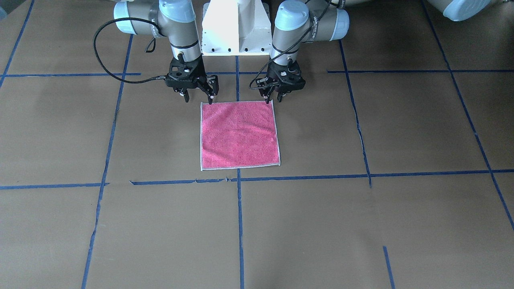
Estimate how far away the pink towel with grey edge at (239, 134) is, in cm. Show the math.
Endpoints: (201, 137), (277, 131)
Actual span ≈ 24.5 cm
Span in the image = sqrt((277 - 201)^2 + (137 - 131)^2) = 76 px
Focal length ≈ 280 px
Distance from the camera = focal length * actual span / span in the image = 280 * 24.5 / 76 = 90.3 cm
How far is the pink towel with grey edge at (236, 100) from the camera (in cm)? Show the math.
Endpoints: (201, 102), (272, 99)
Actual span ≈ 24.0 cm
Span in the image = sqrt((272 - 201)^2 + (102 - 99)^2) = 71 px
Distance from the camera = focal length * actual span / span in the image = 280 * 24.0 / 71 = 94.6 cm
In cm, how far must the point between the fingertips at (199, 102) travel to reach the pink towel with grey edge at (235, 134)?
15.8
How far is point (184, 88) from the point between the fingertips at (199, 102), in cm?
7.6
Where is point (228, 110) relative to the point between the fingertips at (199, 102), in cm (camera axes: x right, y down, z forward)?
9.1, 2.3, 2.0
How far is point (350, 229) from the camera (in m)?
0.784
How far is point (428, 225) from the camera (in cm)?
80.8
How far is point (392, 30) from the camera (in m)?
1.120
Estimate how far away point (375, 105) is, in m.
0.965
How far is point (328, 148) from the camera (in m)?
0.886
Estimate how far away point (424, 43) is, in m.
1.098
